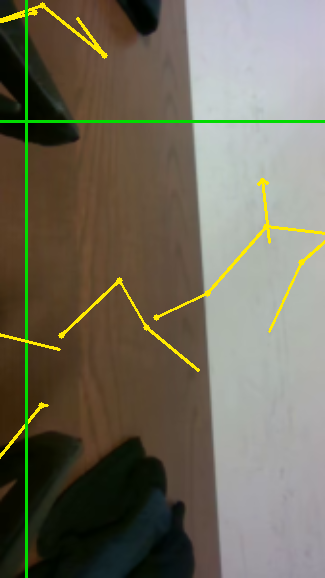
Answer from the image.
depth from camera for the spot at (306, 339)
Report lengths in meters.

0.49 m

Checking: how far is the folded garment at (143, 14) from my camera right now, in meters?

0.46 m

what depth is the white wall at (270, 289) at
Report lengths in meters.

0.53 m

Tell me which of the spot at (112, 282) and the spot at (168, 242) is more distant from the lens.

The spot at (168, 242)

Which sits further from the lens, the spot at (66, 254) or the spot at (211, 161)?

The spot at (211, 161)

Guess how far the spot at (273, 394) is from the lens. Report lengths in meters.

0.51 m

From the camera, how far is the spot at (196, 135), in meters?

0.64 m

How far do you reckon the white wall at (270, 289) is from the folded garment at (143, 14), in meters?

0.50 m

